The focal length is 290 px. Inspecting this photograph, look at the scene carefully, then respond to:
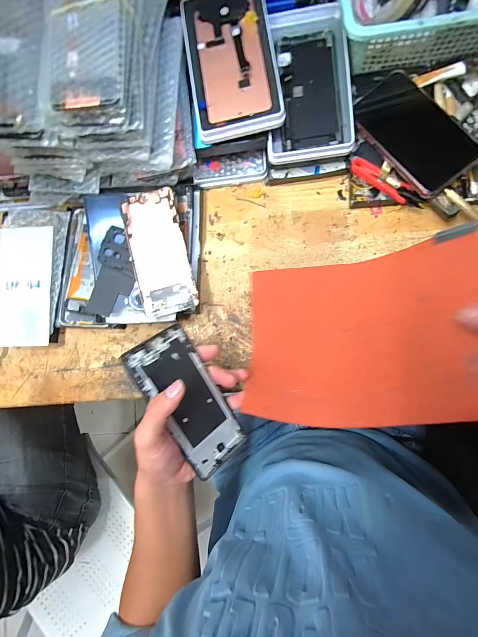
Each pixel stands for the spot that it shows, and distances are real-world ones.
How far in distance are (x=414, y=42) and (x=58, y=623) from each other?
1.174 m

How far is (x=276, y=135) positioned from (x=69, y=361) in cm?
40.0

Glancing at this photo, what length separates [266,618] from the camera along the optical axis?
0.185 m

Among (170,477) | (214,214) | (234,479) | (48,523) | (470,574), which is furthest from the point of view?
(48,523)

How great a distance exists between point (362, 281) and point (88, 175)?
35.5cm

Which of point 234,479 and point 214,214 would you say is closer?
point 214,214

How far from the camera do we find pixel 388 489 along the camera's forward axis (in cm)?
27.4

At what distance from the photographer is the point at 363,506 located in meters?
0.260

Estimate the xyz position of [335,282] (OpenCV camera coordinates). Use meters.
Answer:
(0.119, -0.041, 0.356)

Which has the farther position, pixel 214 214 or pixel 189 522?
pixel 214 214

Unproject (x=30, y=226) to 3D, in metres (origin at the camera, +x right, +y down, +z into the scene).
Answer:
(-0.283, -0.121, 0.425)

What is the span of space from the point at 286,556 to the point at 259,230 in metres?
0.367

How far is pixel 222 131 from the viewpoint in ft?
1.174

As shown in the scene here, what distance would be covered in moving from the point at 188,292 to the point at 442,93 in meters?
0.389

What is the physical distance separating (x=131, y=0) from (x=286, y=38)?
0.179 m

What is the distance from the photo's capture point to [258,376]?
33.2cm

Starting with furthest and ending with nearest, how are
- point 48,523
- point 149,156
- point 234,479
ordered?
point 48,523 → point 234,479 → point 149,156

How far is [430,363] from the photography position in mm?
251

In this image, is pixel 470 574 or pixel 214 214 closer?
pixel 470 574

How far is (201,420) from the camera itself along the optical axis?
1.001 feet

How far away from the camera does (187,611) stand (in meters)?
0.223

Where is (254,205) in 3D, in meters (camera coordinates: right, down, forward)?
(0.023, -0.146, 0.407)

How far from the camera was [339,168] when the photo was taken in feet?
1.274
